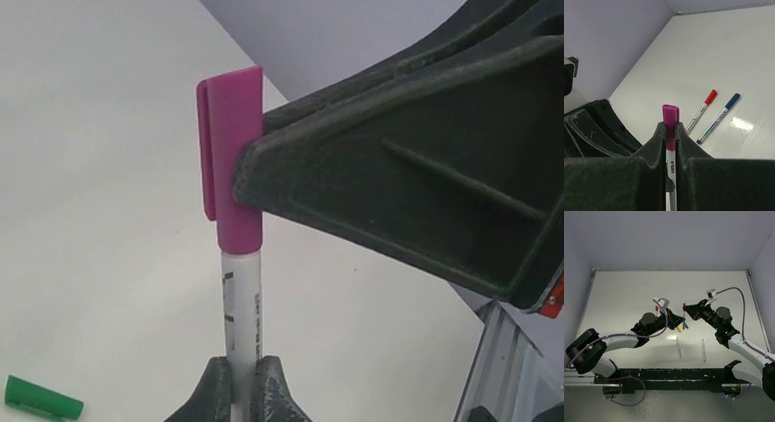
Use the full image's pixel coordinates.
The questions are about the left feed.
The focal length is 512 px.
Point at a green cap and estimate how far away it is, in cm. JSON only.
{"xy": [44, 399], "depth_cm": 27.1}
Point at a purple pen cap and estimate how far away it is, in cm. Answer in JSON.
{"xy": [230, 160], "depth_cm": 11.3}
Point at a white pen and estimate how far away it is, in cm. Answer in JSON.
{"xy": [242, 298], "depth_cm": 12.8}
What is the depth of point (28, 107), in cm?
37.7
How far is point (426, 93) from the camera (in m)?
0.11
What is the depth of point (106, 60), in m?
0.46
